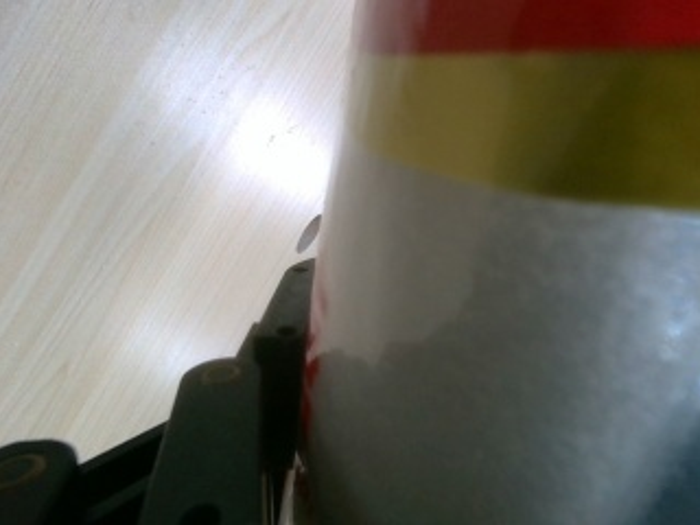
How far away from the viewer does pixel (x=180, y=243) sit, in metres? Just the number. 0.265
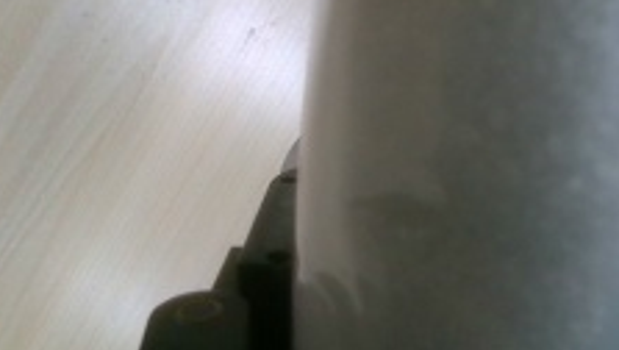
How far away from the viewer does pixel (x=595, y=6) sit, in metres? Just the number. 0.054
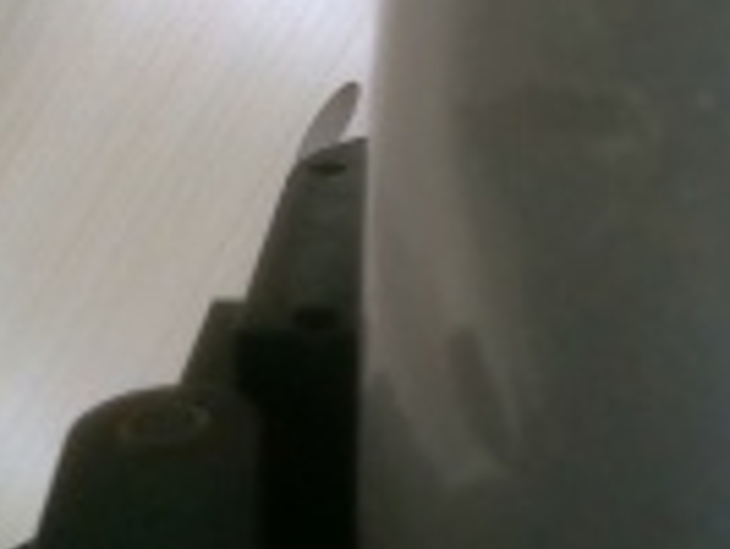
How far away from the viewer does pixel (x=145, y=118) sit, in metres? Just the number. 0.307
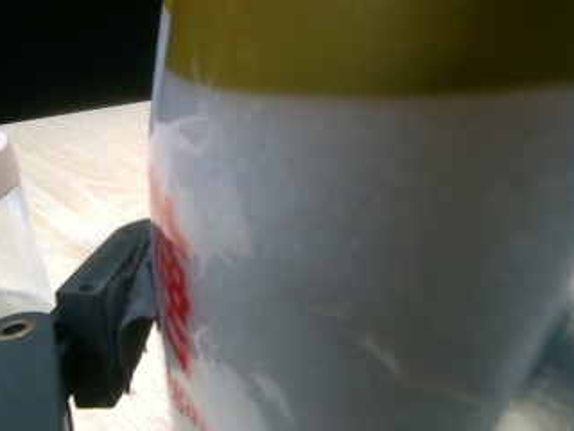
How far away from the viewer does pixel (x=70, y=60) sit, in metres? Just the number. 0.681
